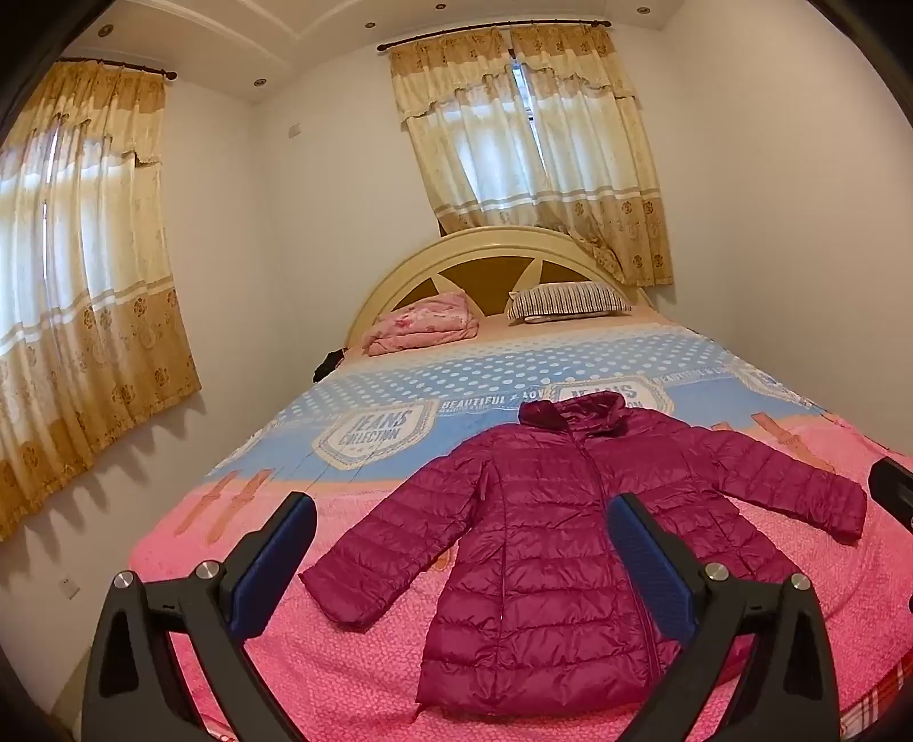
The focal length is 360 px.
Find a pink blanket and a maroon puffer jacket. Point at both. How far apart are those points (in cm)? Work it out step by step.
Pink blanket: at (435, 320), depth: about 162.8 cm
Maroon puffer jacket: at (540, 624), depth: about 28.7 cm
Offset in the image plane: about 59.4 cm
Depth offset = 162.8 - 28.7 = 134.1 cm
Total distance = sqrt(offset in the image plane^2 + depth offset^2) = sqrt(59.4^2 + 134.1^2) = 146.7 cm
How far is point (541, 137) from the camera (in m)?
1.557
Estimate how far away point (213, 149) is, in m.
1.374
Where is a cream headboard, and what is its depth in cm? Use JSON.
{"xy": [483, 261], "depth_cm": 187.3}
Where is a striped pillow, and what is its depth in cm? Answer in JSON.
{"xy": [546, 302], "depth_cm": 163.1}
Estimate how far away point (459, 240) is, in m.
1.852
